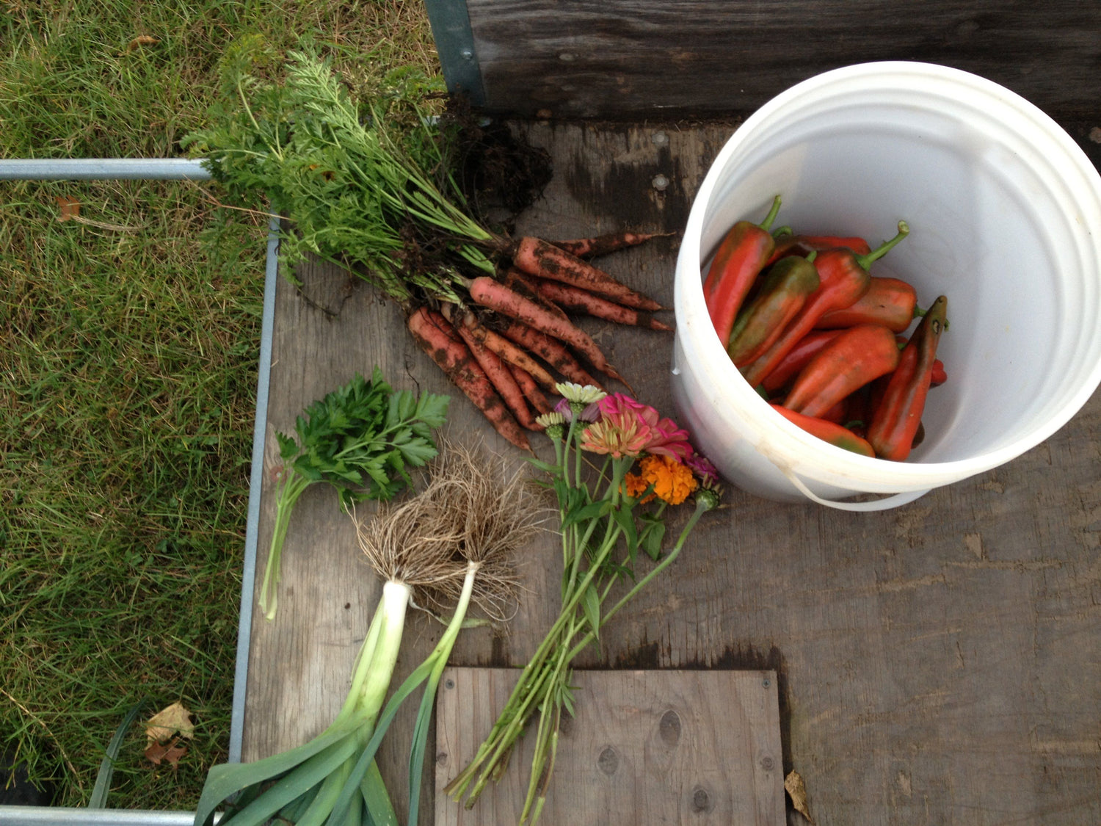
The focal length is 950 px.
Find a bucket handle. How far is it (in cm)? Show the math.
Position in the image: (854, 506)
Edge pixels: (773, 462), (927, 493)
Span in the image = sqrt((927 - 773)**2 + (493 - 462)**2) = 157 px
True span ~ 12.7 cm
Distance = focal length * true span / span in the image = 950 * 12.7 / 157 = 76.8 cm
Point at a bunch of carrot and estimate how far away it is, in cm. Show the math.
Position in the image: (416, 227)
Edge pixels: (228, 75), (618, 376)
Span in the image = sqrt((618 - 228)**2 + (376 - 75)**2) = 493 px
True span ~ 46.2 cm
Distance = focal length * true span / span in the image = 950 * 46.2 / 493 = 89.0 cm
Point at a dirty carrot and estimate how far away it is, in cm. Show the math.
Position in the image: (536, 319)
Edge pixels: (471, 281), (619, 377)
Span in the image = sqrt((619 - 471)**2 + (377 - 281)**2) = 176 px
True span ~ 16.6 cm
Distance = focal length * true span / span in the image = 950 * 16.6 / 176 = 89.6 cm
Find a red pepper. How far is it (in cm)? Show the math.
Position in the image: (826, 299)
Edge pixels: (746, 380), (898, 222)
Span in the image = sqrt((898 - 746)**2 + (380 - 222)**2) = 219 px
True span ~ 18.7 cm
Distance = focal length * true span / span in the image = 950 * 18.7 / 219 = 81.1 cm
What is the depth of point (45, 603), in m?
1.181
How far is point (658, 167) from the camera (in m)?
0.945
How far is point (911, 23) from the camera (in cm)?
84.1
